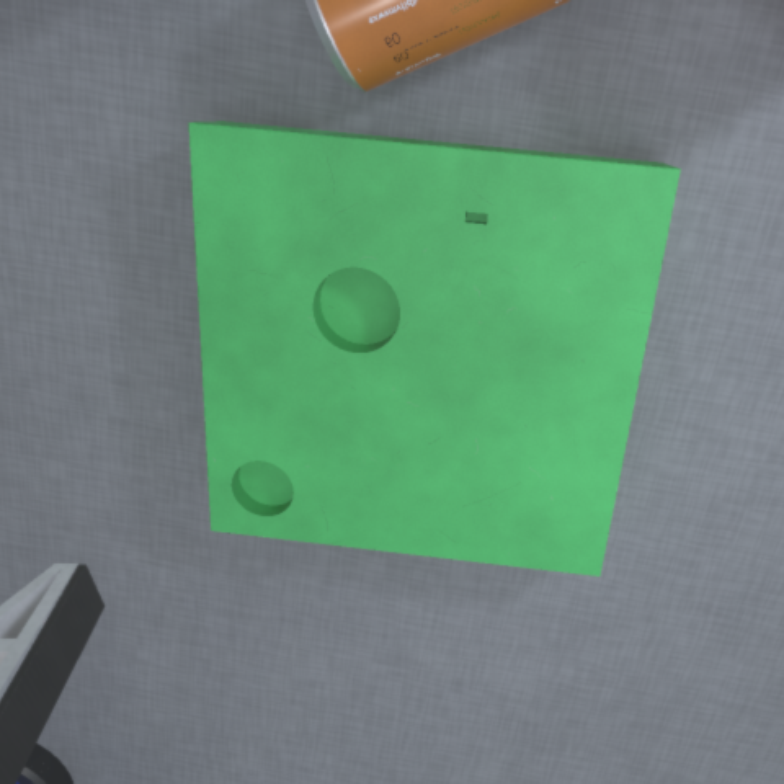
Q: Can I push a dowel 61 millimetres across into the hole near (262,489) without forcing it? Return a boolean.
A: false
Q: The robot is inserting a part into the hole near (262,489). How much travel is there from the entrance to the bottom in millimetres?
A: roughly 11 millimetres
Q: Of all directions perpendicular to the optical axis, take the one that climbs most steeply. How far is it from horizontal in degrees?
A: roughly 24 degrees
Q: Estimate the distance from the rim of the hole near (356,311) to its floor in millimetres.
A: roughly 13 millimetres
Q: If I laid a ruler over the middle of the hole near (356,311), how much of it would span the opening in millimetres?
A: roughly 39 millimetres
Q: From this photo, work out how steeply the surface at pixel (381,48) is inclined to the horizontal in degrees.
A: roughly 40 degrees
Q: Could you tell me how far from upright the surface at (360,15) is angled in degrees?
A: roughly 79 degrees
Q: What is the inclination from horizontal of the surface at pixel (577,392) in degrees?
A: roughly 0 degrees
